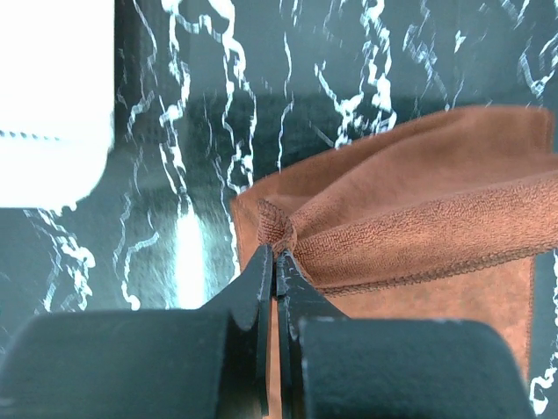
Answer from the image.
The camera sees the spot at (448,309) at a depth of 33.7 centimeters.
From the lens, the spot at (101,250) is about 32.5 centimeters away.
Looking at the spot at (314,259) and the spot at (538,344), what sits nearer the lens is the spot at (314,259).
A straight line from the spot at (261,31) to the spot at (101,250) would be 25.2 centimeters long.
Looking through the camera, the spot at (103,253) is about 32.6 centimeters away.
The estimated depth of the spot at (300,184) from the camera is 31.2 centimeters.
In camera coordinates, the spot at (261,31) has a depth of 30.7 centimeters.
